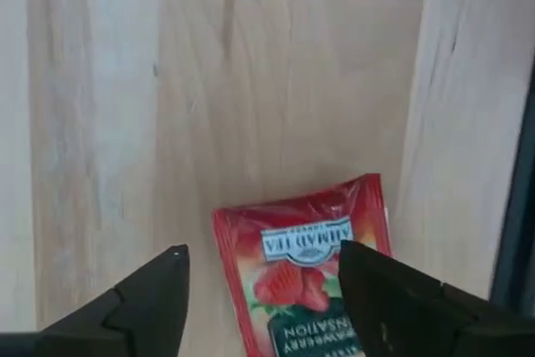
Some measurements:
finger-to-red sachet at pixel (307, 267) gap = 0.04 meters.
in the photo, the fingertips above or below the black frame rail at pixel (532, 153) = Below.
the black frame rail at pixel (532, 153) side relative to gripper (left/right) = Right.
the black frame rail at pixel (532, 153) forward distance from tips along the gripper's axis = 0.04 meters.
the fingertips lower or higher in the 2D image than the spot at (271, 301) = Higher.
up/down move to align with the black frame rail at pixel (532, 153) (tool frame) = Up by 0.02 meters.
